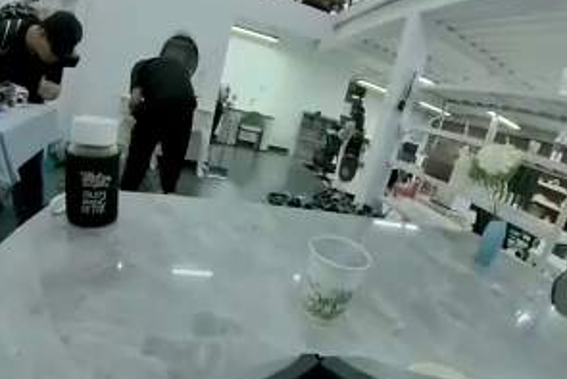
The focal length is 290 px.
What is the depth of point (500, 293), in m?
0.540
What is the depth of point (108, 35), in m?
2.381
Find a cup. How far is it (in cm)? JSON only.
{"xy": [335, 268], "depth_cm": 30.0}
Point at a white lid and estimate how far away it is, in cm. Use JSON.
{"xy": [93, 129], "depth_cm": 33.6}
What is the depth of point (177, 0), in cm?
260.8
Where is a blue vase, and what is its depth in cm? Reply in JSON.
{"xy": [494, 237], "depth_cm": 65.3}
